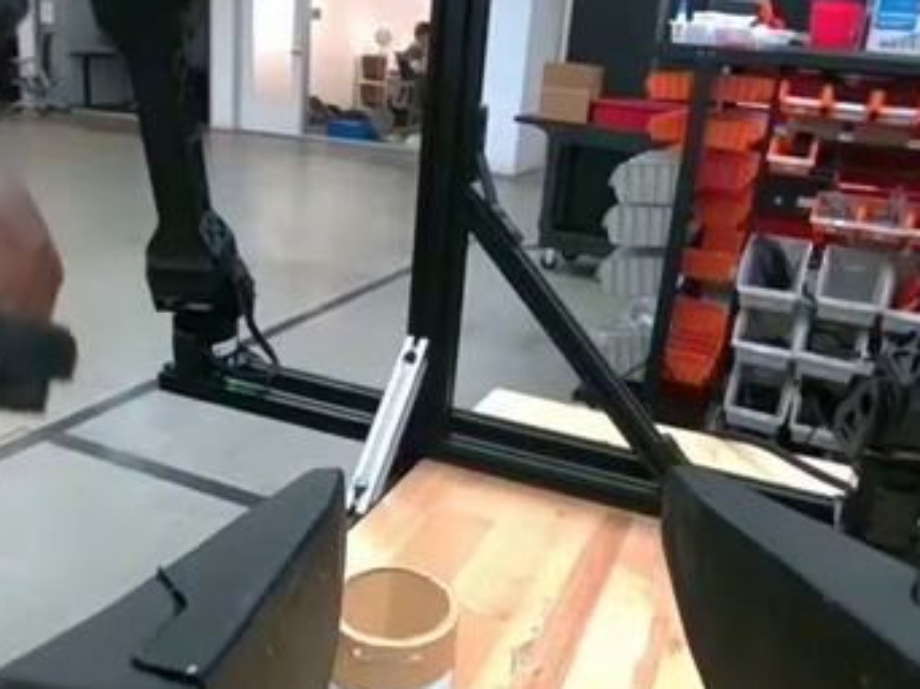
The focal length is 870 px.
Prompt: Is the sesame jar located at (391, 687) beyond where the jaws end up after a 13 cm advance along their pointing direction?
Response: Yes.

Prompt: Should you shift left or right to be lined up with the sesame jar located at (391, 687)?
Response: left

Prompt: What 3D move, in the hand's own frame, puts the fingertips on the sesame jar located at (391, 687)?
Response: Left by 2.2 cm; down by 20.2 cm; forward by 19.2 cm.

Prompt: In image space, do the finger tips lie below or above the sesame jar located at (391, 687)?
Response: Above.

